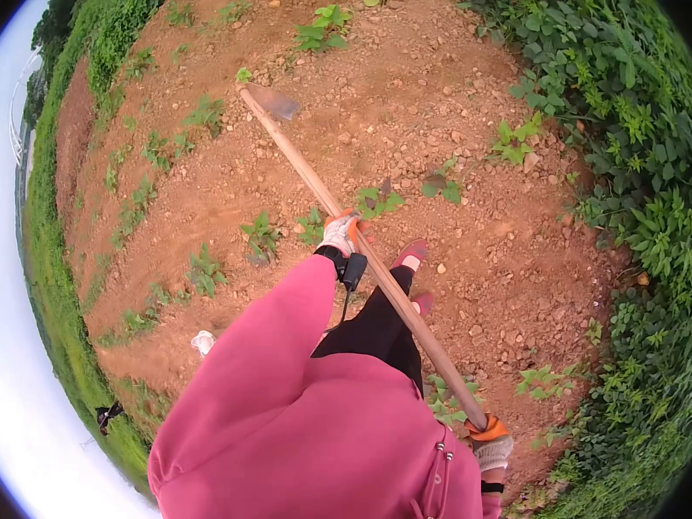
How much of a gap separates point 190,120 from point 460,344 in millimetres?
1758

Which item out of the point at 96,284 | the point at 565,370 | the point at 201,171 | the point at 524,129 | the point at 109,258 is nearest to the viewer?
the point at 524,129

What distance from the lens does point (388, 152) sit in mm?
974

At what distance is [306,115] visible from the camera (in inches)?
42.92

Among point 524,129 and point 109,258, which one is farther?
point 109,258

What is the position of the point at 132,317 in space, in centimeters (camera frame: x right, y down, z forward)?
(-170.2, 47.1, 157.5)

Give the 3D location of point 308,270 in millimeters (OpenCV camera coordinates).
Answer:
(-58, 17, 416)

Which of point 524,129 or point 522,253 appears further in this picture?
point 522,253

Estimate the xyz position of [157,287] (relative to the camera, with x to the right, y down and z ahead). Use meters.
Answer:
(-1.288, 0.198, 1.478)

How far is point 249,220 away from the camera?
1261mm

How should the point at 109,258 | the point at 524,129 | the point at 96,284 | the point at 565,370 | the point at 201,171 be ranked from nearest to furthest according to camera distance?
the point at 524,129
the point at 565,370
the point at 201,171
the point at 109,258
the point at 96,284

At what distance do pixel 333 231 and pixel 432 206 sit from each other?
1.913 ft

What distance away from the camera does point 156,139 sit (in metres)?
1.159

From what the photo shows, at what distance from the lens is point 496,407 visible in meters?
1.124

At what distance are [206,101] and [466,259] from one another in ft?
4.895

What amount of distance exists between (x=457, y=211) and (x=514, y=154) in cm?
32.9

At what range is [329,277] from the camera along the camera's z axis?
0.435 meters

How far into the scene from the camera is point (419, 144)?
89.6 cm

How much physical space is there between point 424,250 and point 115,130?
10.062ft

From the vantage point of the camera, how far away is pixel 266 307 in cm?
30.5

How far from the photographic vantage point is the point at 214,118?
1128 millimetres

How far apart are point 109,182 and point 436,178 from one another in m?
2.683
